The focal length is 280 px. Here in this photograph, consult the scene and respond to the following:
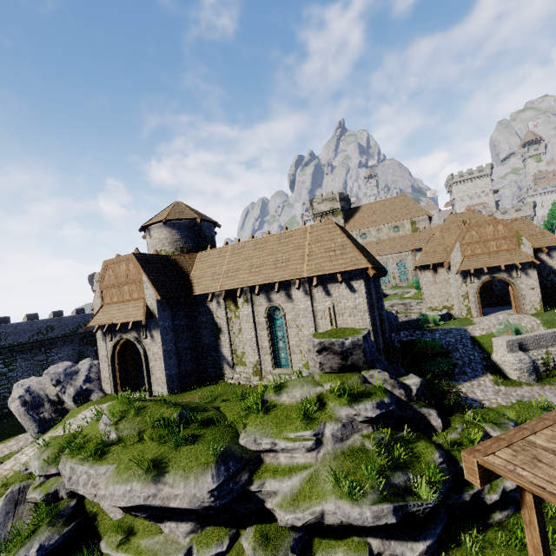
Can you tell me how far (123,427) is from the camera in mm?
10719

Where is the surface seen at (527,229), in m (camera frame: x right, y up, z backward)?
(25.44, 4.91, -28.31)

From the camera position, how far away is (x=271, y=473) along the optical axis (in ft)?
30.2

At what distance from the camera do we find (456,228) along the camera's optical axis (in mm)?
35719

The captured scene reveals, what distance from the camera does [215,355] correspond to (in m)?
18.8

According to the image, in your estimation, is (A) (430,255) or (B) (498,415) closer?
(B) (498,415)

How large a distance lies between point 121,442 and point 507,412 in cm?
1615

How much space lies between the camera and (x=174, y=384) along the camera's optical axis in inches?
676

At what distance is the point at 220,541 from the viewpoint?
9023 millimetres

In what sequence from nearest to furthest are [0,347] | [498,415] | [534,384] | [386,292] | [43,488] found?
1. [43,488]
2. [498,415]
3. [534,384]
4. [0,347]
5. [386,292]

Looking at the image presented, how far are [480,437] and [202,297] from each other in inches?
640

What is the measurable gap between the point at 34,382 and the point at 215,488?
1803cm

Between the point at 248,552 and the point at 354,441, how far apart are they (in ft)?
14.9

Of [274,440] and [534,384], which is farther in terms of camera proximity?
[534,384]

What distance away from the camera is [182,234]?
70.0ft

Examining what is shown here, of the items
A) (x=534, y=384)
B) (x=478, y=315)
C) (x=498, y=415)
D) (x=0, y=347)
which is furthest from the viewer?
(x=0, y=347)

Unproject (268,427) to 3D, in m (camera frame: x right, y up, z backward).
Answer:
(-0.36, -5.42, -10.06)

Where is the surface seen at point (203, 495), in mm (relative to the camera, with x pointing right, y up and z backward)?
(-2246, -6581, -8406)

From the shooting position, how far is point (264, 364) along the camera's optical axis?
17.2 metres

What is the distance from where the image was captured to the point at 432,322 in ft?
86.0

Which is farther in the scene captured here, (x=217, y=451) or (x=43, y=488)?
(x=43, y=488)

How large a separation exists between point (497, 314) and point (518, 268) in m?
4.78

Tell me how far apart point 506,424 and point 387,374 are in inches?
220
